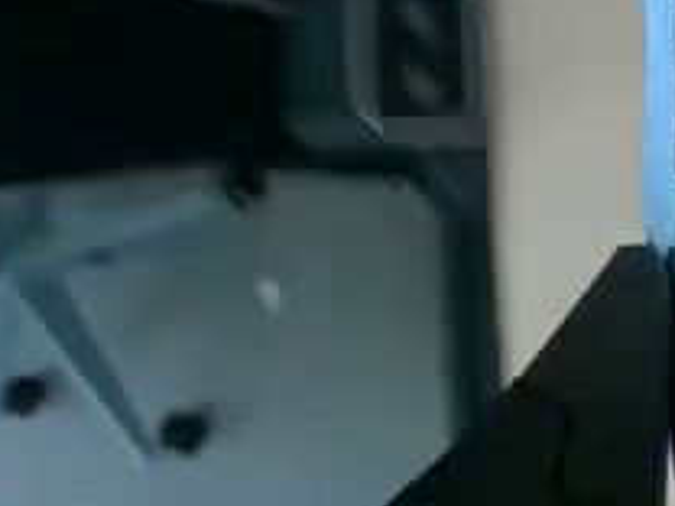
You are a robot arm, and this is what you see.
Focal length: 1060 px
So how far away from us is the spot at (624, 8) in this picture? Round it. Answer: Roughly 27 centimeters from the viewpoint.
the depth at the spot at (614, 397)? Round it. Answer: It's about 7 centimeters away.
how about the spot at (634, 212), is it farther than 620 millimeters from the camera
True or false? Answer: False.
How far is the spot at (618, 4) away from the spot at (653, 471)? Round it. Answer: About 23 centimeters, straight-line.
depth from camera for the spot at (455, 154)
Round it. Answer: That's 30 centimeters.
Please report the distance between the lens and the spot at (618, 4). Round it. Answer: Maybe 27 centimeters.
